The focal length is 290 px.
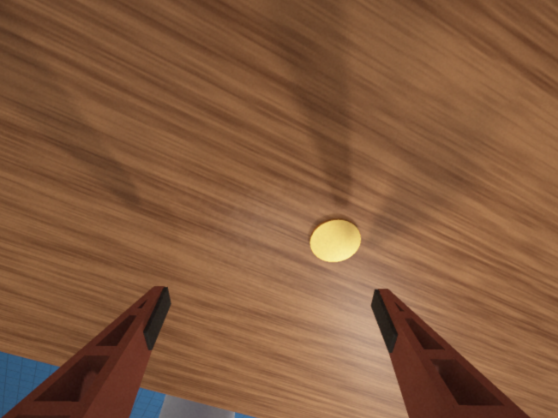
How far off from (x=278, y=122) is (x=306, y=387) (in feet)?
0.613

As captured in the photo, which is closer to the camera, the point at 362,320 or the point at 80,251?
the point at 80,251

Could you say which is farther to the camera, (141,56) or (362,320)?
(362,320)

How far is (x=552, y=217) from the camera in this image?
5.70 inches

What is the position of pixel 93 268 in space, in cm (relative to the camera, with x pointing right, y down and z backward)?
(-9.9, 3.2, -15.4)

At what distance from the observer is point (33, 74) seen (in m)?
0.109

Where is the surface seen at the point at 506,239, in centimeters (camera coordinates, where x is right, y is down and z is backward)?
(11.5, 1.5, -15.1)

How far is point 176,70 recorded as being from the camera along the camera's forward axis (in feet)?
0.361

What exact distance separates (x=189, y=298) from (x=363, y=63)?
145 millimetres

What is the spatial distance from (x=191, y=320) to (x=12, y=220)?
10.5 centimetres

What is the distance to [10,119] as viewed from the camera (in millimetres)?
117

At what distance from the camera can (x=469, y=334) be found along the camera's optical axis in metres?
0.185

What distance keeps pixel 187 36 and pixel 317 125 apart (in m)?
0.059

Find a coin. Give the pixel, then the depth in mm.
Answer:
[335, 240], 146 mm

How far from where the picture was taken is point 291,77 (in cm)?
11.2

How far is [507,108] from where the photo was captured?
12.0 cm

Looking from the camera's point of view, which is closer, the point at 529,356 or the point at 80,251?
the point at 80,251

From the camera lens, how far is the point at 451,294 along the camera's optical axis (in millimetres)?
168
